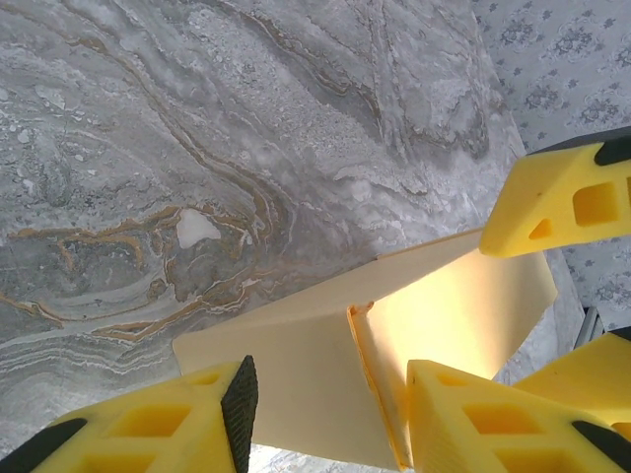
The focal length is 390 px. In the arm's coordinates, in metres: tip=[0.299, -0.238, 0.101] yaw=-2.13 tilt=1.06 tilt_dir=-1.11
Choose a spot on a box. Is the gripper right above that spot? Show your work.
Box: pixel (454, 305)
Going straight down, the gripper lands at: (325, 382)
Gap right in the picture ~ 0.041 m
Gap up in the picture ~ 0.023 m
Picture right, in the arm's axes = (cos(yaw), sin(yaw)) = (cos(-2.13), sin(-2.13)) = (-0.531, -0.848)
Picture up, in the arm's axes = (-sin(yaw), cos(yaw)) = (0.848, -0.531)
Move = gap right * picture right + gap up * picture up = 0.041 * (-0.531, -0.848) + 0.023 * (0.848, -0.531) = (-0.002, -0.047) m
Target = tip + move = (0.299, -0.238) + (-0.002, -0.047) = (0.297, -0.285) m
Length of the move = sqrt((-0.002)**2 + (-0.047)**2) = 0.047 m
Lined up (within 0.02 m)? 0.047 >= 0.02, so no
